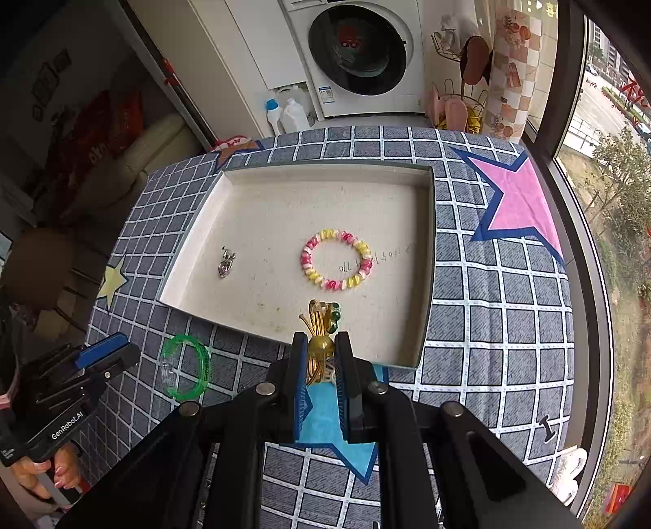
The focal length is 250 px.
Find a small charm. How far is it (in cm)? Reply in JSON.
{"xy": [224, 267], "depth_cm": 28.0}
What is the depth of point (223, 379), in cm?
23.3
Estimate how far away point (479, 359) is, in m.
0.177
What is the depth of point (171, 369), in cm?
25.2
